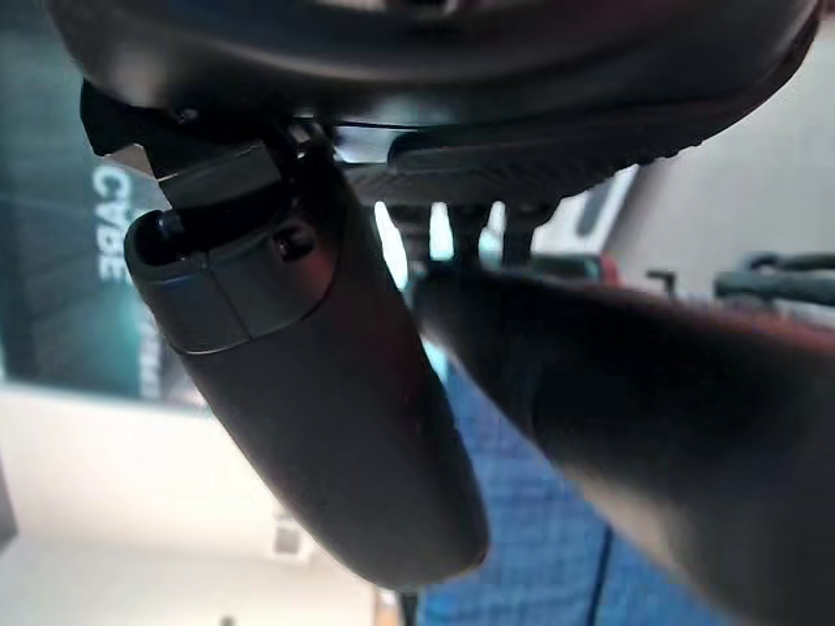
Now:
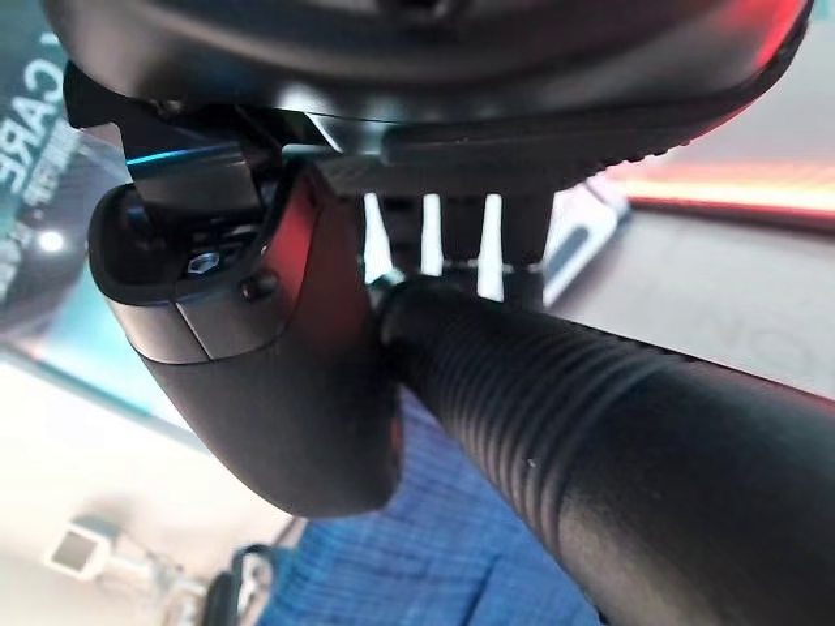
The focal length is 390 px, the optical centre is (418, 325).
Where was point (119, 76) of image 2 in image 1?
on the gripper
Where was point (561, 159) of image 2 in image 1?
on the gripper
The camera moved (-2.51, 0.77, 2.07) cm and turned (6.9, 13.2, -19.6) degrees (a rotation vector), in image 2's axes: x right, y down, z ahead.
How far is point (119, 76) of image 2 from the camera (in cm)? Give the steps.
Match in image 1: it moves with the camera, so can't triangulate
Depth by eye ≈ 4.8 cm
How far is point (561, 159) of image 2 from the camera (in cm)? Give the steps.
Match in image 1: it moves with the camera, so can't triangulate
Depth by eye ≈ 6.4 cm
